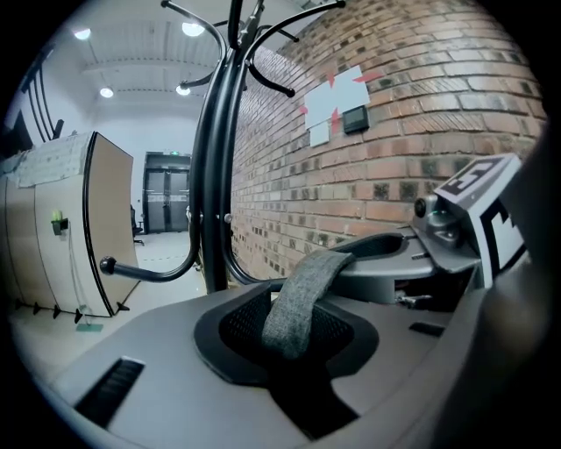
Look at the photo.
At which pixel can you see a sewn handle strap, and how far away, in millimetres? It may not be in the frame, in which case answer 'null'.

[302, 294], 90 millimeters

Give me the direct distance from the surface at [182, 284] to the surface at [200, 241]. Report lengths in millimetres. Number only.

1868

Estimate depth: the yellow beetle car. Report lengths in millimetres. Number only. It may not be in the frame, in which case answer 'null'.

null

